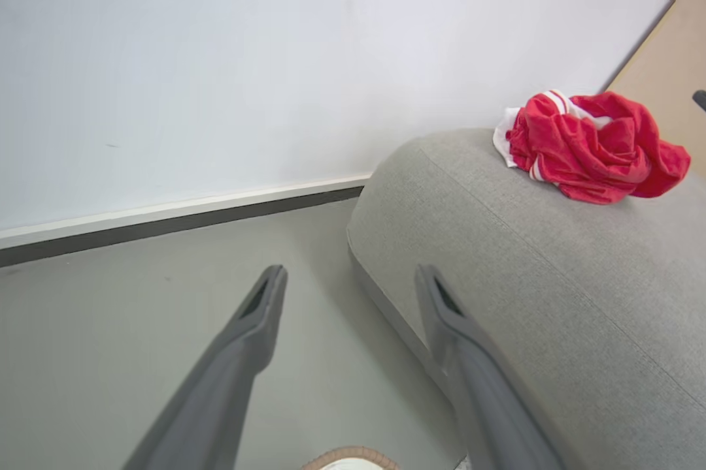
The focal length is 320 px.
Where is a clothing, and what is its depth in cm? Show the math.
Position in the image: (589, 147)
Opposite edges: (521, 107), (674, 187)
Size in pixels = √((674 - 521)² + (187 - 107)²) = 173 px
Actual size ≈ 21.8 cm
Depth = focal length × actual size / size in pixels = 320 × 21.8 / 173 = 40.3 cm
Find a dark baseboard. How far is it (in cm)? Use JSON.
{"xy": [151, 226], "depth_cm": 59.6}
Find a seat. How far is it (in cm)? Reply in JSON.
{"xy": [544, 275], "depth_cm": 36.3}
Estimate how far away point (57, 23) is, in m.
0.335
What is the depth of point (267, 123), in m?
0.586
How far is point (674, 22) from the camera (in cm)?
105.6
